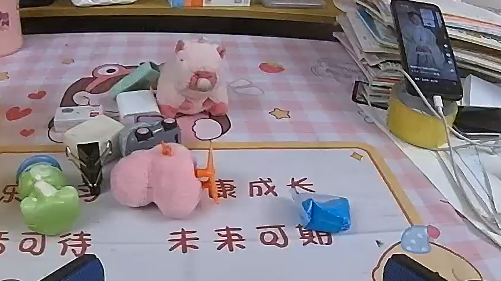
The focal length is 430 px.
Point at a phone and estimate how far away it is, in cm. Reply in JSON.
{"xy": [425, 48], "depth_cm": 50.7}
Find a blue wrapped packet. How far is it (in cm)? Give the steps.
Position in the image: (324, 213)
Opposite edges: (299, 214), (350, 214)
Span in the image = 350 − 299 = 51 px
True span ≈ 4.4 cm
Distance from the camera = focal length × true span / span in the image = 430 × 4.4 / 51 = 37.1 cm
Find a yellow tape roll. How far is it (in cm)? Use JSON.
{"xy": [420, 123], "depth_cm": 47.6}
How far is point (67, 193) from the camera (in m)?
0.32
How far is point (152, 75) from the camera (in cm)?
48.7
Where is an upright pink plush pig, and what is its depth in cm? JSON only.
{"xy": [194, 79], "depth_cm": 43.6}
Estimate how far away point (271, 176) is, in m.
0.42
